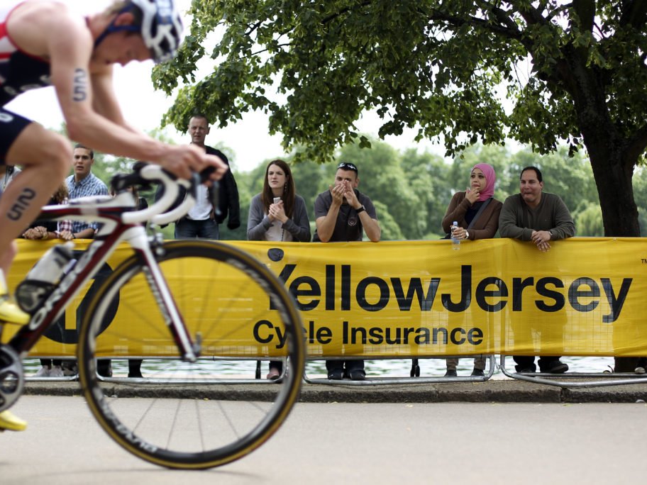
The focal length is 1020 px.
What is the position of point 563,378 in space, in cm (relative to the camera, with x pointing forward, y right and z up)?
(920, 217, -123)

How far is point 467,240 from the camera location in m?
9.33

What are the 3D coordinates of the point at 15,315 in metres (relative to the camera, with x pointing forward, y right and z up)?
(4.31, -1.31, -0.31)

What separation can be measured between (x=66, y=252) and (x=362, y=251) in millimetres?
5028

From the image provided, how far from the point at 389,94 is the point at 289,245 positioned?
770 cm

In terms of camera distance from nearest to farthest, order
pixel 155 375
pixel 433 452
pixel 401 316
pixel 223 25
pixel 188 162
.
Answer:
1. pixel 188 162
2. pixel 433 452
3. pixel 155 375
4. pixel 401 316
5. pixel 223 25

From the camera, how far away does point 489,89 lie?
2095 cm

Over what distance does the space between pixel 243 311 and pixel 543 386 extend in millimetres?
4083

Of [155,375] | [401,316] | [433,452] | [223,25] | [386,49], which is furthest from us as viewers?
[223,25]

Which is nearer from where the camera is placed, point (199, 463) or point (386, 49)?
point (199, 463)

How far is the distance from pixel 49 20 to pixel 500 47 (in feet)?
36.7

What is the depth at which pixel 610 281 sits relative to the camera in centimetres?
928

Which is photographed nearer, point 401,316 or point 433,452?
point 433,452

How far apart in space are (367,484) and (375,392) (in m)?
4.09

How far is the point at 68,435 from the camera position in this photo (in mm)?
5941

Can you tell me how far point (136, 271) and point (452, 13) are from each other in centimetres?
1082

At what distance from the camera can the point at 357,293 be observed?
9.22 m

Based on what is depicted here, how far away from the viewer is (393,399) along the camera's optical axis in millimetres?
8484

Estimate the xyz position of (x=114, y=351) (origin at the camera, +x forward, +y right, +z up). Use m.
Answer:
(6.04, -1.24, -0.65)

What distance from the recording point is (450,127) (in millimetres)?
20921

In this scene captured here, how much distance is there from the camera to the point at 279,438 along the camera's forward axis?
232 inches

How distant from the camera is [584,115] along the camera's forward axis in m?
14.7

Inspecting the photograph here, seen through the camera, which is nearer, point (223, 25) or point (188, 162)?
point (188, 162)
